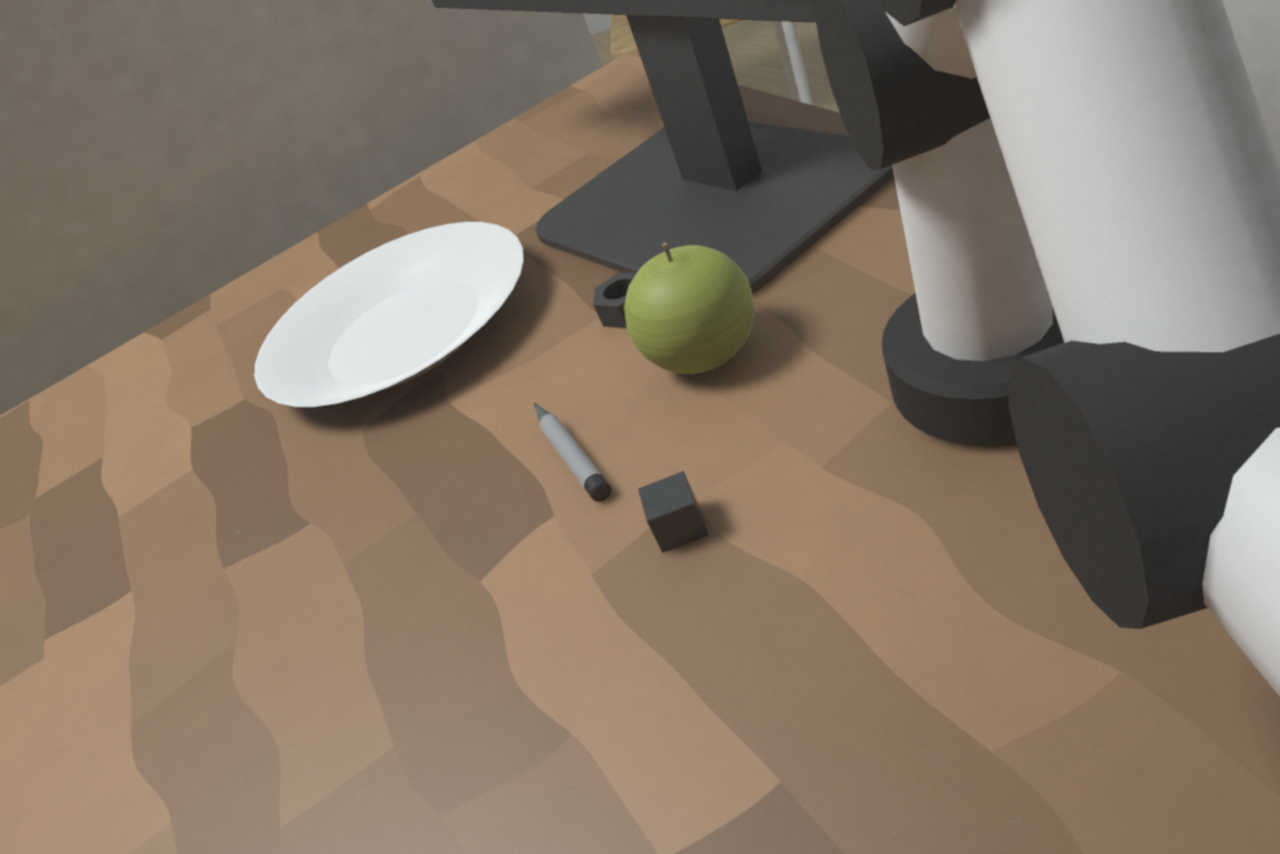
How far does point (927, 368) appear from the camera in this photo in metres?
0.398

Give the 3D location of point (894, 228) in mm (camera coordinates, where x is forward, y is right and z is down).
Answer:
(545, 147, -114)

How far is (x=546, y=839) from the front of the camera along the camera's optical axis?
0.338 metres

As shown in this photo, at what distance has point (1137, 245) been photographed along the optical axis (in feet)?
0.676

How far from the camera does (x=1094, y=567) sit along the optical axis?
0.758 feet

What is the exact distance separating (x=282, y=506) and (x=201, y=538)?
52 mm

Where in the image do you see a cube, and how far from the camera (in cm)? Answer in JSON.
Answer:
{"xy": [672, 512], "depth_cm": 40.6}

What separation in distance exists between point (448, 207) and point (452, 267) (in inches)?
4.94

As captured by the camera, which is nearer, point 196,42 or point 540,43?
point 196,42

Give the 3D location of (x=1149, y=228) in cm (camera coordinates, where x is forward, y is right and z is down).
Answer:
(20.4, 11.0, -4.3)

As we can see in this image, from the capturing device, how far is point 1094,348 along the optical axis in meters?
0.215

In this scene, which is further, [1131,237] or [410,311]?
[410,311]

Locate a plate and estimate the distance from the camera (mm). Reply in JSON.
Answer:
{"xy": [389, 314], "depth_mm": 671}

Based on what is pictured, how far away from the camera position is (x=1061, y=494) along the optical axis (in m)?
0.237

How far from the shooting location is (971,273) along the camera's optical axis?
363mm

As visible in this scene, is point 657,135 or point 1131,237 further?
point 657,135

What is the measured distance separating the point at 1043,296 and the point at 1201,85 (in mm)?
184

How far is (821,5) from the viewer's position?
334mm

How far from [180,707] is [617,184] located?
1.439 ft
